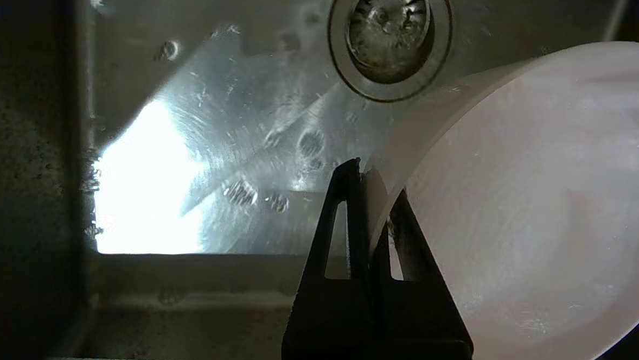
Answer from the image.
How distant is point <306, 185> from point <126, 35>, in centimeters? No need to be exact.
18 centimeters
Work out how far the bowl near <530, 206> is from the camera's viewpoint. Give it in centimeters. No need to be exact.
16 centimeters
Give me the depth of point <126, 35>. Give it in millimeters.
264 millimeters
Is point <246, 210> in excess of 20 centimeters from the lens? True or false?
True
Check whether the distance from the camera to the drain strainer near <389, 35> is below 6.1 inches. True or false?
False
